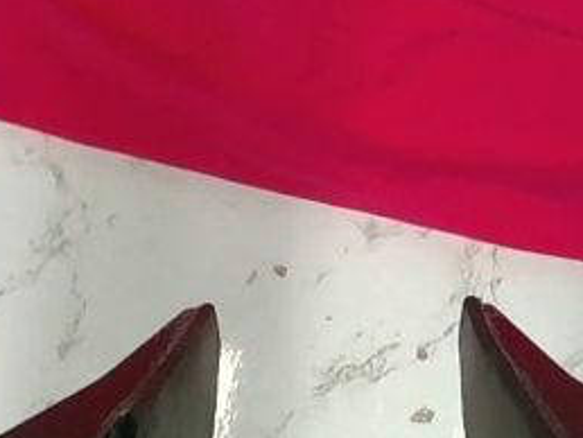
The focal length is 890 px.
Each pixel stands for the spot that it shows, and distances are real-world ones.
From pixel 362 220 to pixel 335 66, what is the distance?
6.1 cm

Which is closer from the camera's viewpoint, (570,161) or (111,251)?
(111,251)

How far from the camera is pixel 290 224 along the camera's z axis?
0.34 meters

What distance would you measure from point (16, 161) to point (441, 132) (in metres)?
0.17

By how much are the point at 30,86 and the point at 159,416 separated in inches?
8.81

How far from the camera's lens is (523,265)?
379mm

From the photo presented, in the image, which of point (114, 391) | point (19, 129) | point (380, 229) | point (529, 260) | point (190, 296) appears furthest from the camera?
point (529, 260)

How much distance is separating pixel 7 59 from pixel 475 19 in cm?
19.0

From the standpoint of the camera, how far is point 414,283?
0.36 metres

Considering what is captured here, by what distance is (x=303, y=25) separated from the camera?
340 millimetres

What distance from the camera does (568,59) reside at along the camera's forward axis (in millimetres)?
389

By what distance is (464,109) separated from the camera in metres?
0.37

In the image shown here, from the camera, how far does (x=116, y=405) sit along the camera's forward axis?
0.10 metres

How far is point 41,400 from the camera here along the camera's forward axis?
303 mm

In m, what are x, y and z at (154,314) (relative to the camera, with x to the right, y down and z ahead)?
(-0.048, 0.034, 0.317)

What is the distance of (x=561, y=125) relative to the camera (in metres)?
0.39

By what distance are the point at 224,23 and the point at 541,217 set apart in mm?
161

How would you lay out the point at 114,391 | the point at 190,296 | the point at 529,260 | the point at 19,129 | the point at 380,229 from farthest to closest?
the point at 529,260
the point at 380,229
the point at 190,296
the point at 19,129
the point at 114,391

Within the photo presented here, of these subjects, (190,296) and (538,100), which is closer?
(190,296)

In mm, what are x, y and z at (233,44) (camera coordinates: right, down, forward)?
(-21, -65, 328)

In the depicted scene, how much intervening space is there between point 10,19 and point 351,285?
6.18 inches

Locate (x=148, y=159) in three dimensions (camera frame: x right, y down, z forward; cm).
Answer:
(-5.0, -2.1, 31.7)

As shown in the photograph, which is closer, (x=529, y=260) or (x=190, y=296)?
(x=190, y=296)
